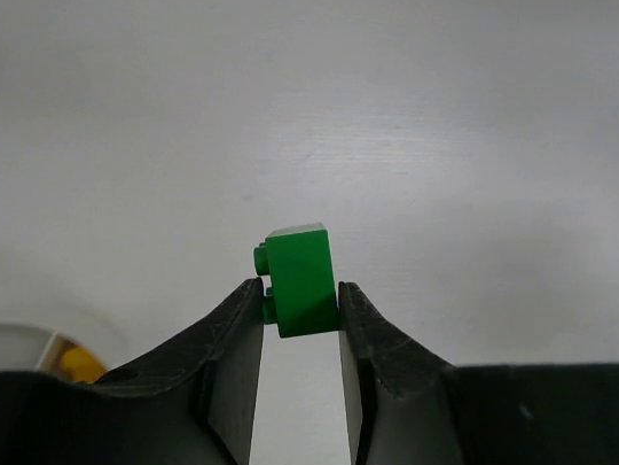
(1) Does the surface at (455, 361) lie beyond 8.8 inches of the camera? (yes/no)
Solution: yes
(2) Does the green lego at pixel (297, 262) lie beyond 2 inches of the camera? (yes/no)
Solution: yes
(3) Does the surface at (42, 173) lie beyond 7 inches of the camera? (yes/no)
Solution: yes
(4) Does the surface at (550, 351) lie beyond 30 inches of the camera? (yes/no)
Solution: no
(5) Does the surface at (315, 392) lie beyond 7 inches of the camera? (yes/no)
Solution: yes
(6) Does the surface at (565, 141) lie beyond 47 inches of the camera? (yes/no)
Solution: no
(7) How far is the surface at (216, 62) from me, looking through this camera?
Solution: Around 15.2 inches.
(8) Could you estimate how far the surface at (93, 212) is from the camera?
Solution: Approximately 14.2 inches.
